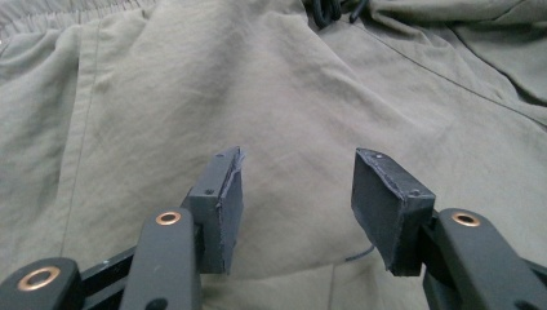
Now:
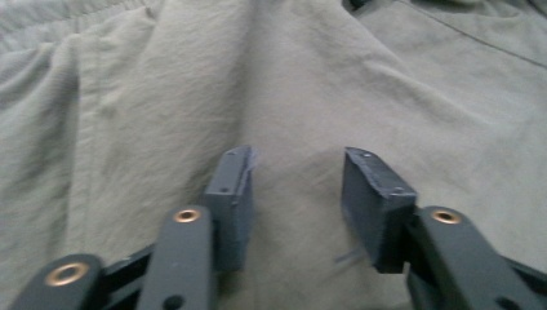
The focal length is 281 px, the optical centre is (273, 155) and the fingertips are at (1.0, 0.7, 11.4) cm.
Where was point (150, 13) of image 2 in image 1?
[144, 14]
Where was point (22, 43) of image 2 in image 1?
[30, 27]
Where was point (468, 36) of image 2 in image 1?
[408, 59]
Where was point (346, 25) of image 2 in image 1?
[308, 39]
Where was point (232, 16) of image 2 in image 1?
[212, 13]
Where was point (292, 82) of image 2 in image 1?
[263, 81]
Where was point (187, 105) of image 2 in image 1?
[173, 91]
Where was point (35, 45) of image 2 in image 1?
[42, 30]
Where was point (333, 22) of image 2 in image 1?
[298, 36]
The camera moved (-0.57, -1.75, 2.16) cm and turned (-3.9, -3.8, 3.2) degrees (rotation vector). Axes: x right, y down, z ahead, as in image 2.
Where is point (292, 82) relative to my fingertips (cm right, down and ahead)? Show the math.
Same point in image 1: (263, 81)
Lens distortion: small
Without the rotation = (263, 81) rotated by (3.9, 3.8, -3.2) degrees = (277, 60)
Parallax in y = 60 − 82 = -22 px
Pixels from centre = 60 − 155 = -95 px
Depth = (focal length × move down − pixels from centre × move ahead) / parallax = (281 × (-1.75) − (-95) × 2.16) / (-22) = (-491.75 − (-205.2)) / (-22) = -286.55 / (-22) = 13.0 cm
Right of the camera = (x − centre x) × depth / focal length = (292 − 273) × 13.0 / 281 = 0.9 cm
Down from the camera = (y − centre y) × depth / focal length = (82 − 155) × 13.0 / 281 = -3.4 cm
Offset = (right, down, depth) − fingertips = (0.9, -3.4, 13.0) − (1.0, 0.7, 11.4) = (-0.1, -4.1, 1.6) cm
Would closing now pinch that exact spot? no
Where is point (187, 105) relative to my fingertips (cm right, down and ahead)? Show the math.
Same point in image 1: (173, 91)
Lens distortion: small
Without the rotation = (173, 91) rotated by (3.9, 3.8, -3.2) degrees = (188, 77)
Parallax in y = 77 − 105 = -28 px
Pixels from centre = 77 − 155 = -78 px
Depth = (focal length × move down − pixels from centre × move ahead) / parallax = (281 × (-1.75) − (-78) × 2.16) / (-28) = (-491.75 − (-168.48)) / (-28) = -323.27 / (-28) = 11.5 cm
Right of the camera = (x − centre x) × depth / focal length = (187 − 273) × 11.5 / 281 = -3.5 cm
Down from the camera = (y − centre y) × depth / focal length = (105 − 155) × 11.5 / 281 = -2.0 cm
Offset = (right, down, depth) − fingertips = (-3.5, -2.0, 11.5) − (1.0, 0.7, 11.4) = (-4.5, -2.7, 0.1) cm
Would closing now pinch that exact spot? no
